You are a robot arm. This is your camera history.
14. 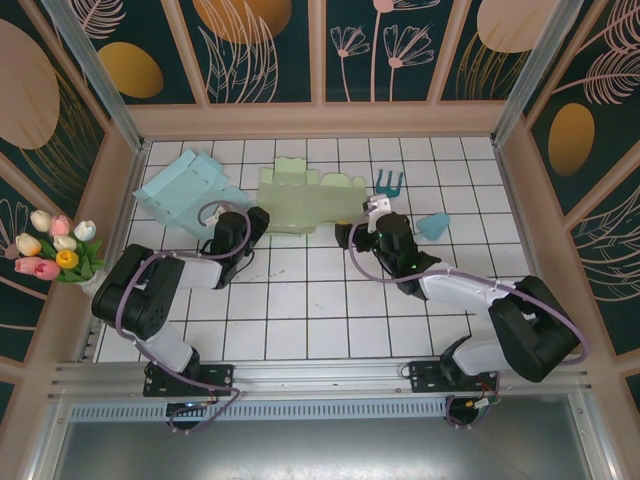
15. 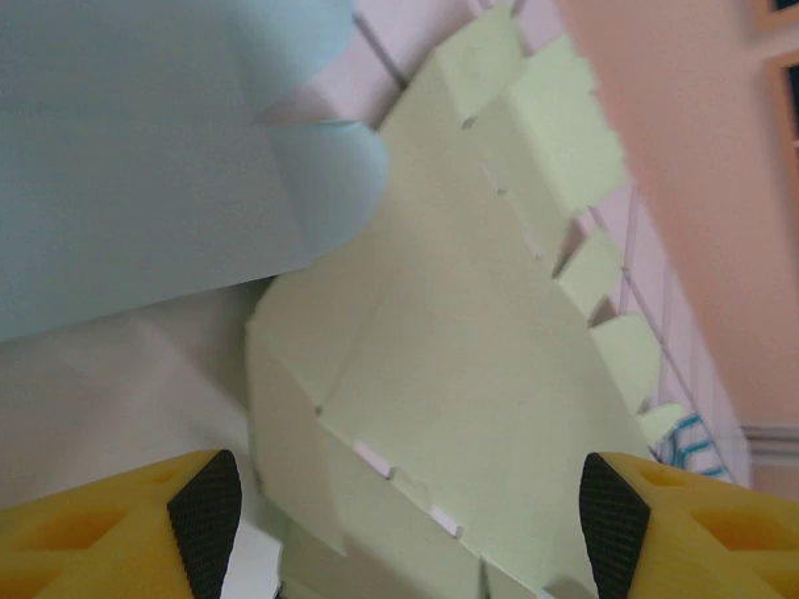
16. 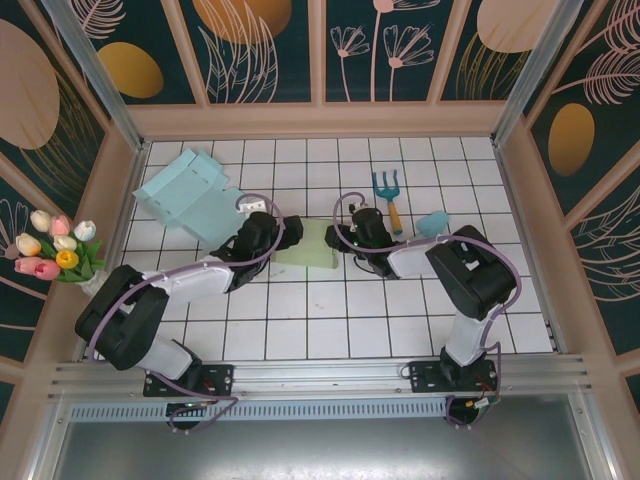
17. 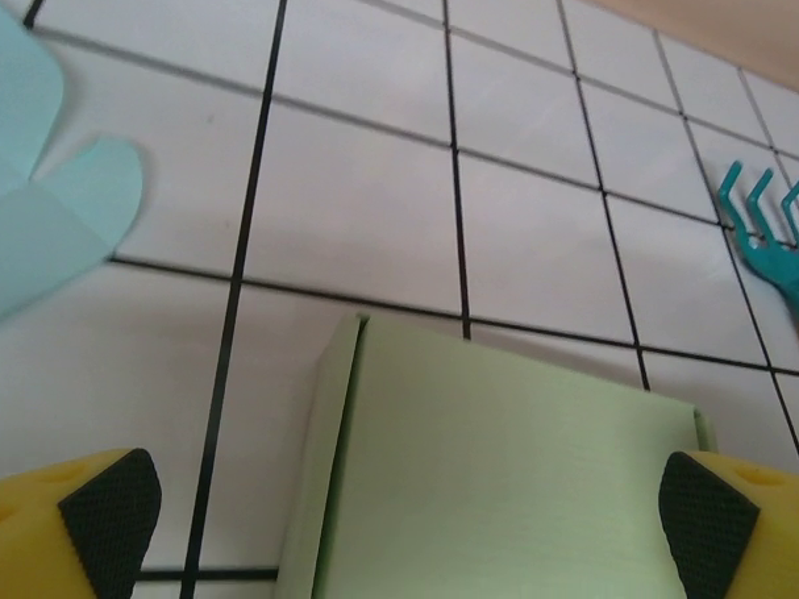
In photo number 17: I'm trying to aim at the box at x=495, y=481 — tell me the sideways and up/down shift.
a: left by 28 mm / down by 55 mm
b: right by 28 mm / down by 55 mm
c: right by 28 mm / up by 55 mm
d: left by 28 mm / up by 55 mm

b

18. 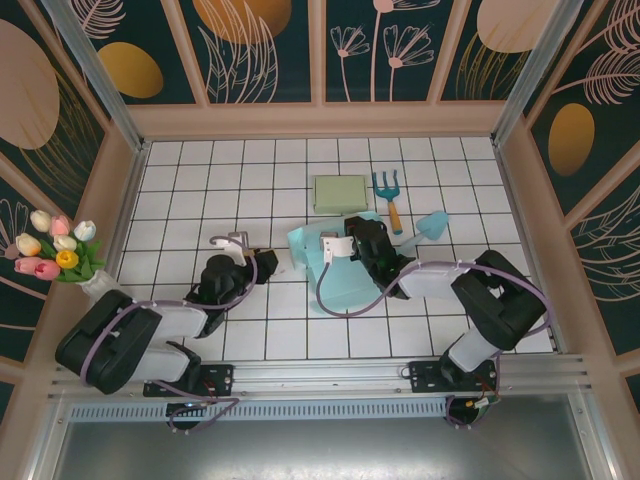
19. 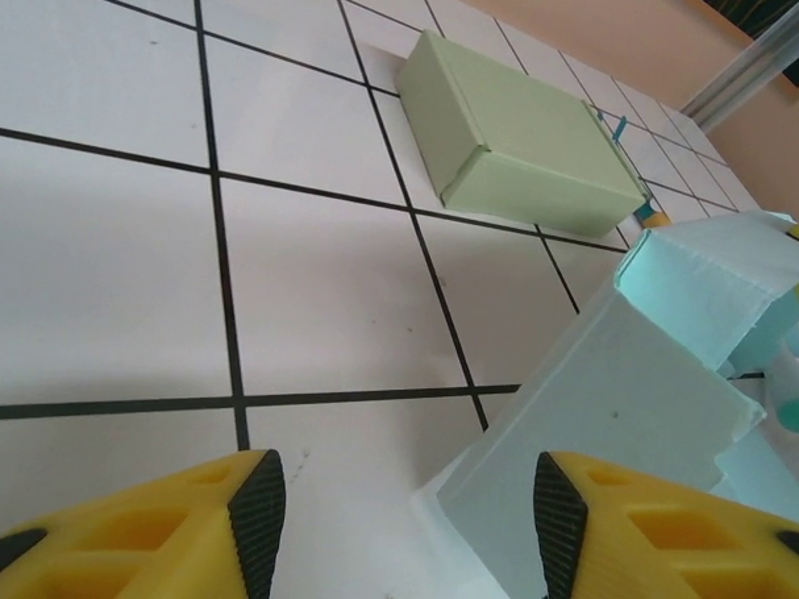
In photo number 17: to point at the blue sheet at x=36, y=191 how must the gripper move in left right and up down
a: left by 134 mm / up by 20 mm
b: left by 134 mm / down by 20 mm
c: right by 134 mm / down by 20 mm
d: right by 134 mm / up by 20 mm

a

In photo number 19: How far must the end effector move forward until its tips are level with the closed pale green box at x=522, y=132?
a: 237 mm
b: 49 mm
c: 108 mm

a

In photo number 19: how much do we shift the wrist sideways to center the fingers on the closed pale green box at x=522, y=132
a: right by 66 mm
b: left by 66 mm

a

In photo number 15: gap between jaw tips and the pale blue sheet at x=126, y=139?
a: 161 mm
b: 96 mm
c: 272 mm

b

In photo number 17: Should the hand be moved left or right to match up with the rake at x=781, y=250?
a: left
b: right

b

